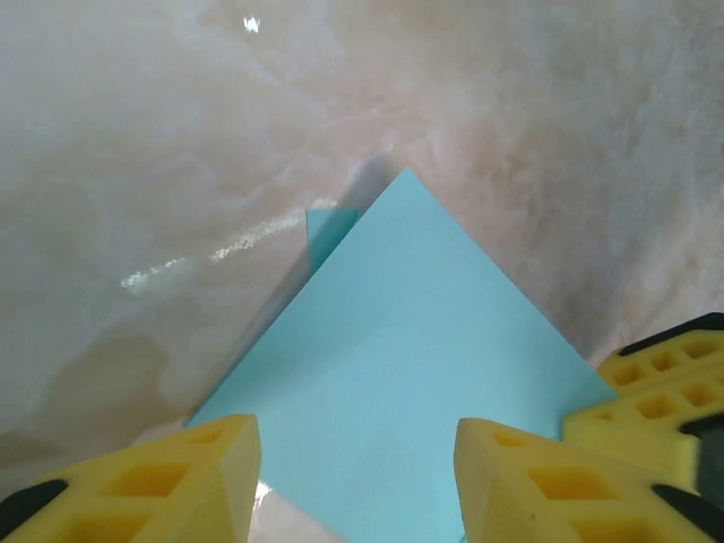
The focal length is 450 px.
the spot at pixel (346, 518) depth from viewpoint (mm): 136
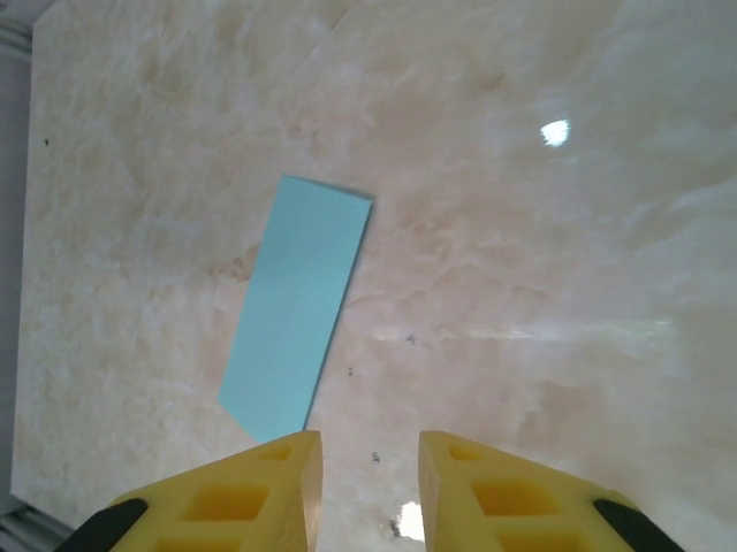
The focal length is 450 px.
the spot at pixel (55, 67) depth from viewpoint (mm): 603
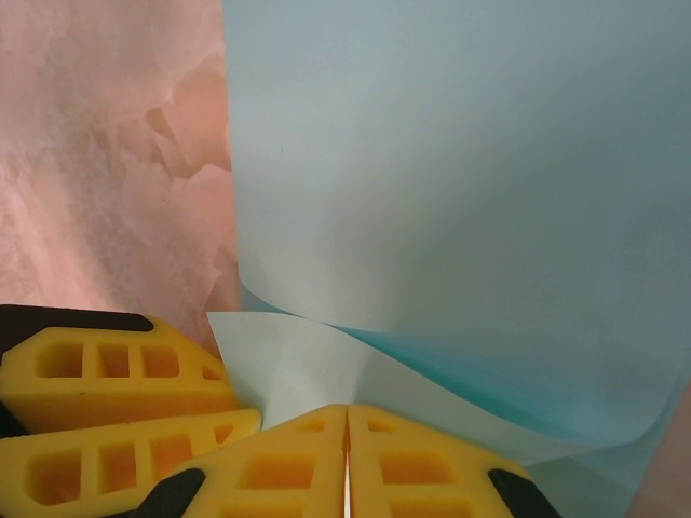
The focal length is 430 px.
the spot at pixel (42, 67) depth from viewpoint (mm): 155
